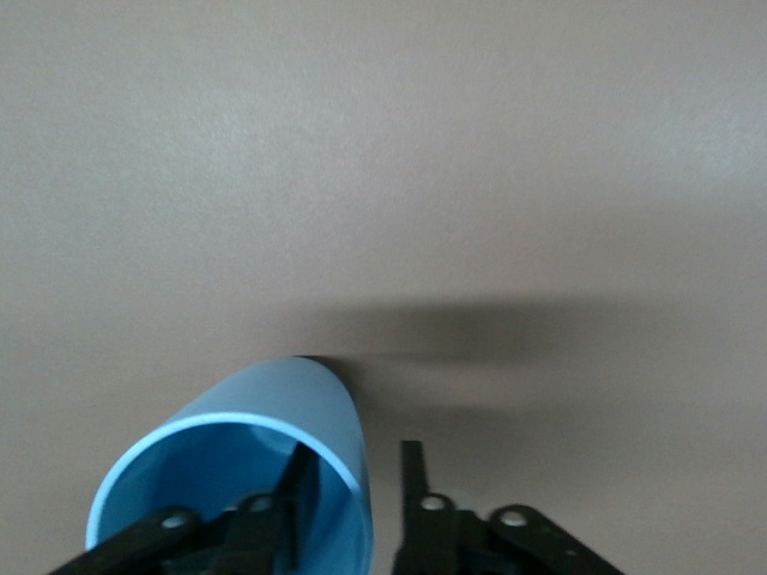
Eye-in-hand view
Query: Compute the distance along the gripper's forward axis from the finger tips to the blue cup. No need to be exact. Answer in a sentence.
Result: Moving straight along its axis, the tool tip reaches the level of the blue cup after 3cm.
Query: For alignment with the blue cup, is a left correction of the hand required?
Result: Yes
